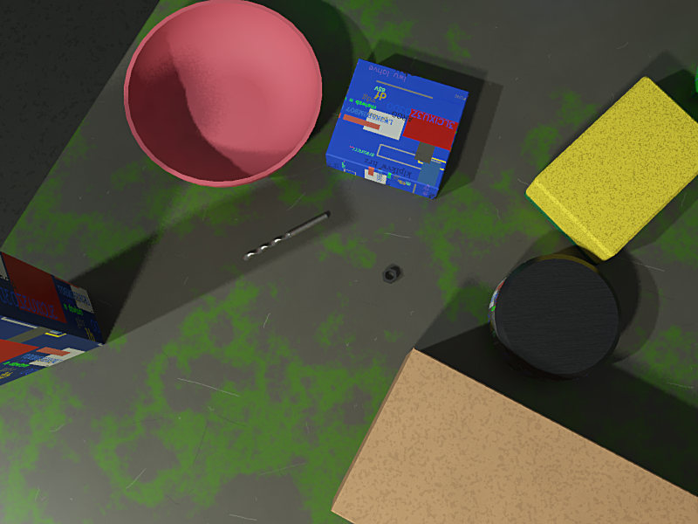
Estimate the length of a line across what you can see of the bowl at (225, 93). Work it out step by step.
True span ≈ 13.7 cm
Opposite edges: (124, 93), (321, 93)
Span in the image = 321 - 124 = 197 px
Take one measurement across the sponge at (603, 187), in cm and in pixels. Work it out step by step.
True span ≈ 11.8 cm
Opposite edges: (559, 231), (684, 110)
Span in the image = √((684 - 559)² + (231 - 110)²) = 174 px
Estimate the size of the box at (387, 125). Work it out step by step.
True span ≈ 8.2 cm
Opposite edges: (341, 111), (451, 145)
Span in the image = √((451 - 341)² + (145 - 111)²) = 115 px
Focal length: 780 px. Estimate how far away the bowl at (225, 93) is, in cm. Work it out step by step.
Depth = focal length × true span / span in the image = 780 × 13.7 / 197 = 54.2 cm
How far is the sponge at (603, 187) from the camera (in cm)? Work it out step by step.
Depth = focal length × true span / span in the image = 780 × 11.8 / 174 = 52.9 cm
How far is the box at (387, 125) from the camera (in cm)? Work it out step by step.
Depth = focal length × true span / span in the image = 780 × 8.2 / 115 = 55.6 cm
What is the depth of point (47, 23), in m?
1.439
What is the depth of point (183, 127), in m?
0.578
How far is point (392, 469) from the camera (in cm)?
46.8
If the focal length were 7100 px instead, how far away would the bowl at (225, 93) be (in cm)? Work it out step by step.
Depth = focal length × true span / span in the image = 7100 × 13.7 / 197 = 493.8 cm
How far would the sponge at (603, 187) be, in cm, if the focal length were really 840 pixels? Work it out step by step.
Depth = focal length × true span / span in the image = 840 × 11.8 / 174 = 57.0 cm
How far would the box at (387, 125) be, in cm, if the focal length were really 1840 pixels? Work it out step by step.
Depth = focal length × true span / span in the image = 1840 × 8.2 / 115 = 131.2 cm
